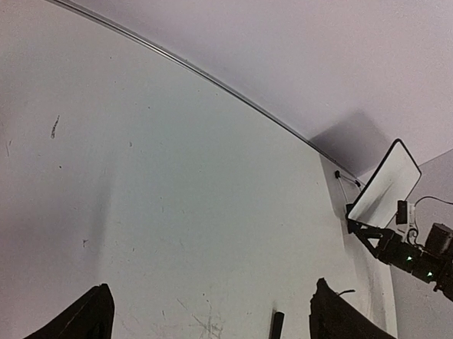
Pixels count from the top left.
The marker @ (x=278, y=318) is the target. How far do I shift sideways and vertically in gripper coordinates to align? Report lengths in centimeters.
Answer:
Right 8.3 centimeters / down 21.1 centimeters
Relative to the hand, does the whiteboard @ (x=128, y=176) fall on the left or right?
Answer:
Left
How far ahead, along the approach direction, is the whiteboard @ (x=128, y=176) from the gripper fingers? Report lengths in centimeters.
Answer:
~16.3 centimeters
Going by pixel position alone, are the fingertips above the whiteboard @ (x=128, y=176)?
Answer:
No
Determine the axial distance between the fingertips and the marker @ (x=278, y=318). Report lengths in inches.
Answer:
~4.6 inches
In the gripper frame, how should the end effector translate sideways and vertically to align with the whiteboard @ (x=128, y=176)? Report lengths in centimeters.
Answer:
Left 8.6 centimeters / down 3.0 centimeters
